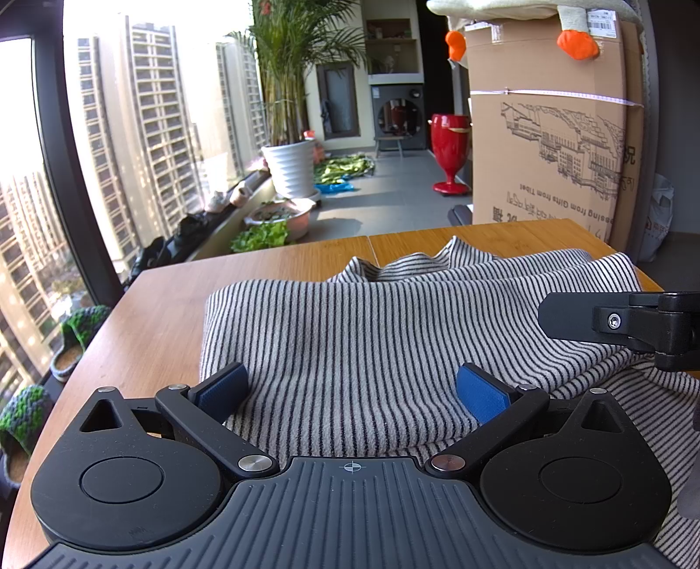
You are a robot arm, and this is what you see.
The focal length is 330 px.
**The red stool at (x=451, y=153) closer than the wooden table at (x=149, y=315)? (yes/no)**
No

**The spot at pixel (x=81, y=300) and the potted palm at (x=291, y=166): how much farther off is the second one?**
1070 mm

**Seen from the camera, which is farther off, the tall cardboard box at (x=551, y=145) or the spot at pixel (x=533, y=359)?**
The tall cardboard box at (x=551, y=145)

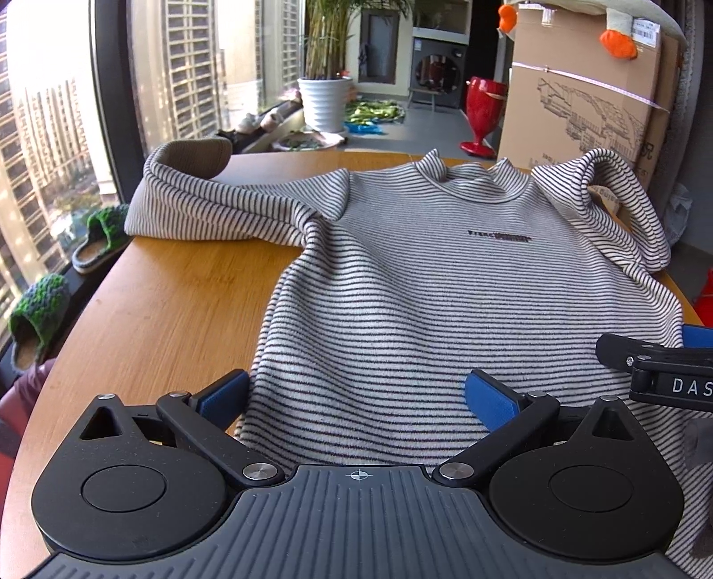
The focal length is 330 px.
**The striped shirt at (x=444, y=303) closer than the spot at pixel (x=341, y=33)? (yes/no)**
Yes

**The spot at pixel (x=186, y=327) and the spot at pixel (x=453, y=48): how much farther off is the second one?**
2620 mm

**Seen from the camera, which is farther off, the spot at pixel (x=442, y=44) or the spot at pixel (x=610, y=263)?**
The spot at pixel (x=442, y=44)

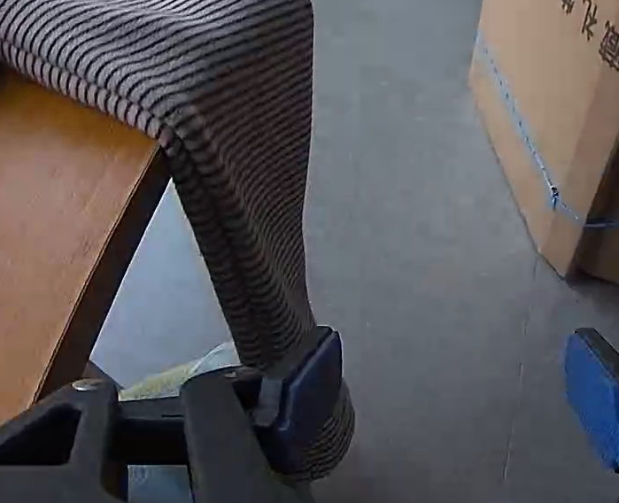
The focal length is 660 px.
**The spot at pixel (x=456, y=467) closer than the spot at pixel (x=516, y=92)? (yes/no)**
Yes

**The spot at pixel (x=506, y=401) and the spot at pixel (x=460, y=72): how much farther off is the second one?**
421 mm

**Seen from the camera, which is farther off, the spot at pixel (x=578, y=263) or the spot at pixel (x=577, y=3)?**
The spot at pixel (x=578, y=263)

